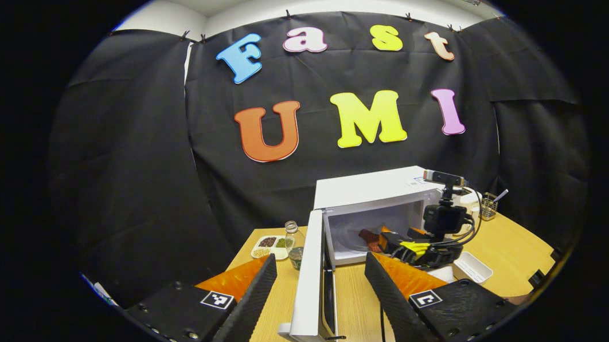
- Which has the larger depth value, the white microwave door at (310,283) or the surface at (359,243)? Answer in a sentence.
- The surface at (359,243) is farther.
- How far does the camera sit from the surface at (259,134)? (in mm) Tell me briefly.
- Roughly 794 millimeters from the viewpoint.
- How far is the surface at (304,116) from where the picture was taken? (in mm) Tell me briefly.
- 786 millimeters, roughly.
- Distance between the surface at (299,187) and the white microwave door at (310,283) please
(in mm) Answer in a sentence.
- My estimate is 638 millimeters.
